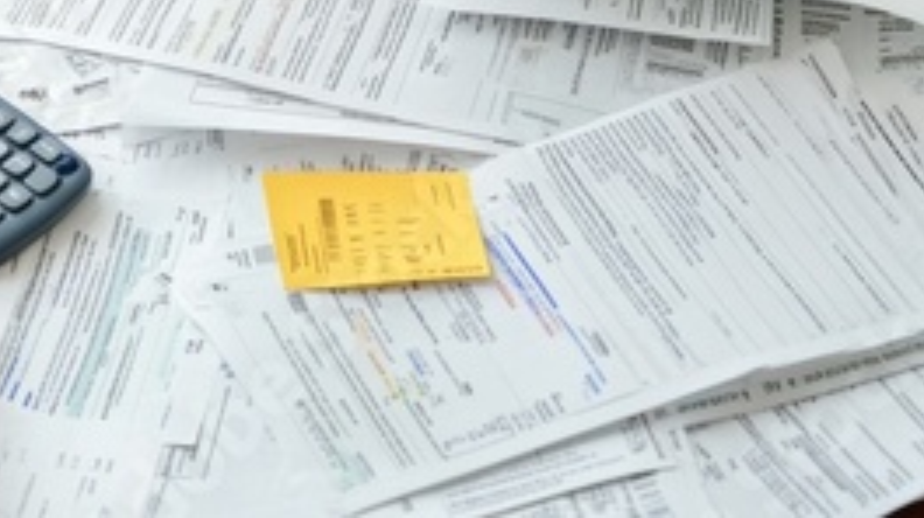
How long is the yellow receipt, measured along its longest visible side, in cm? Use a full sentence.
Judging from the image, the yellow receipt is about 7.9 centimetres long.

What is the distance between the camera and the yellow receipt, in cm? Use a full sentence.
The yellow receipt has a depth from the camera of 118.8 centimetres.

